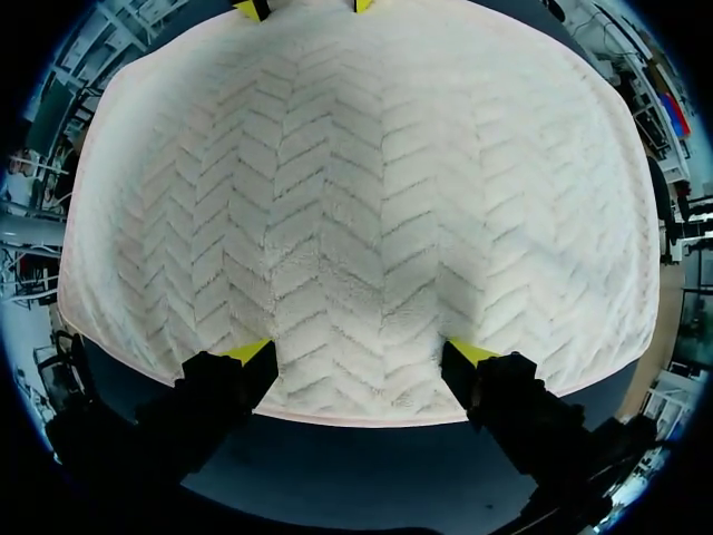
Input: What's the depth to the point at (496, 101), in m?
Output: Maybe 0.100 m.
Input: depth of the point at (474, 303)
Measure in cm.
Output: Estimated at 10.0 cm.
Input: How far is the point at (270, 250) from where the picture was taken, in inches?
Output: Its depth is about 4.2 in.
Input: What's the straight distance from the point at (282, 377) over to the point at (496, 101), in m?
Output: About 0.199 m, straight-line.
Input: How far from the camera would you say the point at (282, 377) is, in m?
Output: The point at (282, 377) sits about 0.105 m away.
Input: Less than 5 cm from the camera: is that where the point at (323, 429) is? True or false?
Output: false
